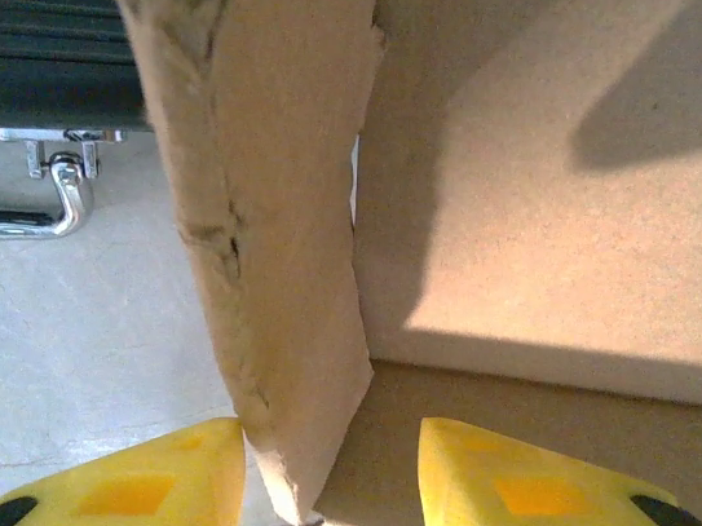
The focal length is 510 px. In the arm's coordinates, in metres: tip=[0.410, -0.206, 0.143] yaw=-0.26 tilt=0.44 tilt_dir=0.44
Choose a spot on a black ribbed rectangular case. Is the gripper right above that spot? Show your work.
Black ribbed rectangular case: pixel (0, 45)
Going straight down, the gripper lands at: (229, 292)
Offset right in the picture ~ -0.057 m
Offset up in the picture ~ 0.077 m
Picture right, in the arm's axes = (cos(yaw), sin(yaw)) = (cos(-0.26), sin(-0.26)) = (0.966, -0.257)
Picture up, in the arm's axes = (-sin(yaw), cos(yaw)) = (0.257, 0.966)
Move = offset right * picture right + offset up * picture up = -0.057 * (0.966, -0.257) + 0.077 * (0.257, 0.966) = (-0.035, 0.089) m
Goal = tip + move = (0.410, -0.206) + (-0.035, 0.089) = (0.375, -0.117) m
Distance to move = sqrt((-0.035)**2 + 0.089**2) = 0.096 m
Lined up (within 0.02 m)? 0.096 >= 0.02, so no
